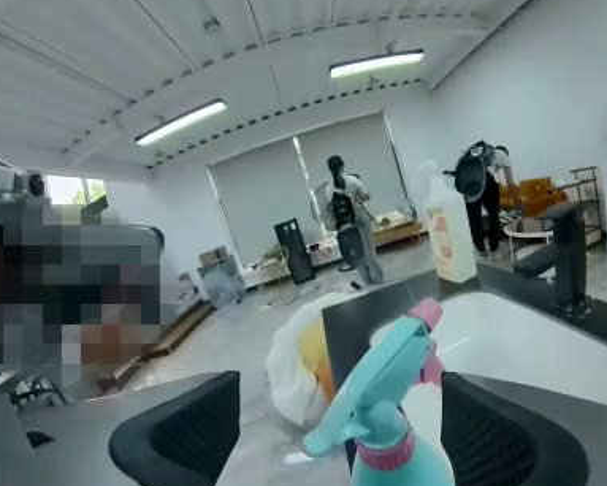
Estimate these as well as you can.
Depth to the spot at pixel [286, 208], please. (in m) The spot at pixel [286, 208] sits about 4.31 metres away.
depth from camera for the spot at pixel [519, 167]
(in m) Approximately 2.36 metres.
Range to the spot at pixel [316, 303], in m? 1.60 metres or so.
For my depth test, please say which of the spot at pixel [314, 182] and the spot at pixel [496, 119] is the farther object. The spot at pixel [314, 182] is further away.
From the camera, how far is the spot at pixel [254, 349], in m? It's 2.21 metres away.
